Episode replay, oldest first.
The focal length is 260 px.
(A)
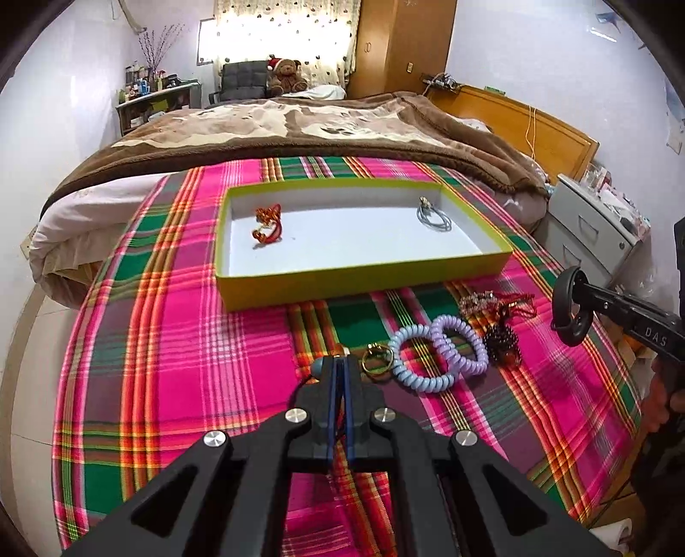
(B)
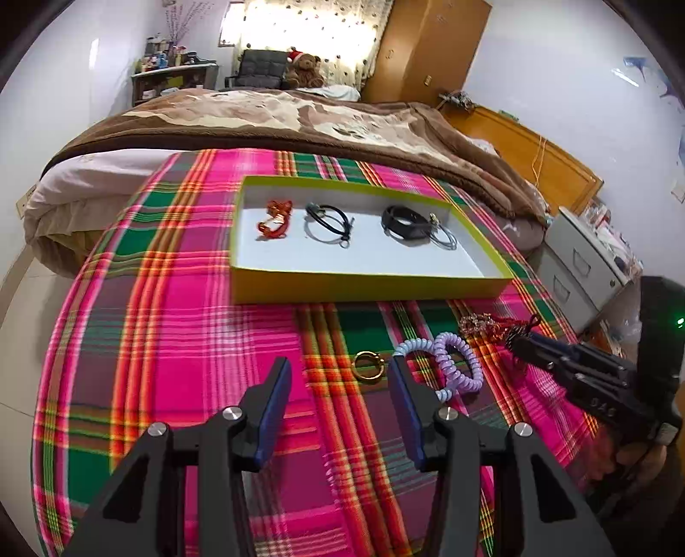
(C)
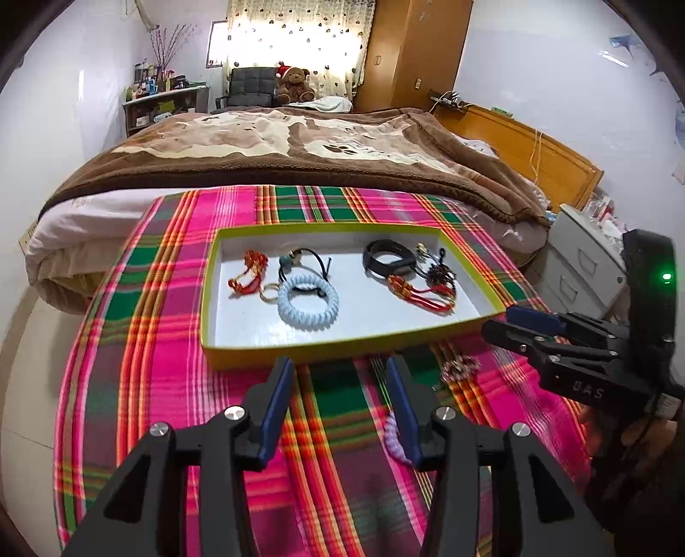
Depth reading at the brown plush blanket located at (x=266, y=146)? I'd estimate 74.2 cm.
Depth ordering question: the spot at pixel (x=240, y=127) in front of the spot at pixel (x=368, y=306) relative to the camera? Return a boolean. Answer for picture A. False
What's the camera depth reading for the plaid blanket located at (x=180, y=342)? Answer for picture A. Roughly 15.7 cm from the viewpoint.
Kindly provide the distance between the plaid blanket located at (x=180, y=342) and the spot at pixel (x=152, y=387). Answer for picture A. They're about 3.8 cm apart.
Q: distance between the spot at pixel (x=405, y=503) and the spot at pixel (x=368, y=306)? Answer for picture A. ~16.3 cm
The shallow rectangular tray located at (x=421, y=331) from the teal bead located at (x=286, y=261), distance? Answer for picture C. Close to 14.8 cm.
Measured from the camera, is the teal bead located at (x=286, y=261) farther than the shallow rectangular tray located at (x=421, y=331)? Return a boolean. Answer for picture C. True
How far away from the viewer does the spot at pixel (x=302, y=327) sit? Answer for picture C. Its depth is about 22.0 cm.
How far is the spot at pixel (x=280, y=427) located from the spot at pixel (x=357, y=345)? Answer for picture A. roughly 11.3 cm
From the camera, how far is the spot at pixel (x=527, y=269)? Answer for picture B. Maybe 34.5 cm.
